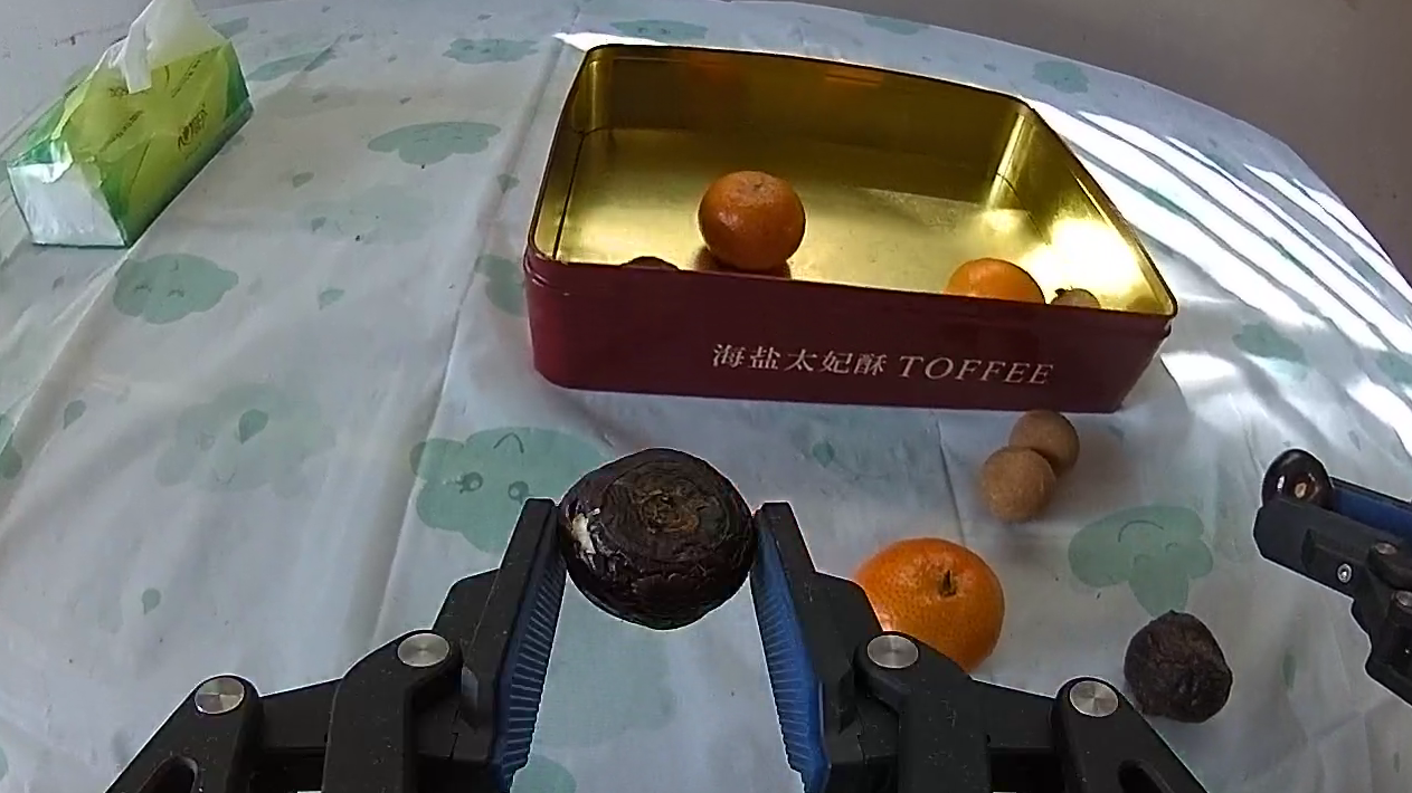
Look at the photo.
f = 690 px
1. What's the larger wrinkled dark fruit seen at 657,537's width, in inches? Use a full sentence.
The width of the larger wrinkled dark fruit seen at 657,537 is 1.2 in.
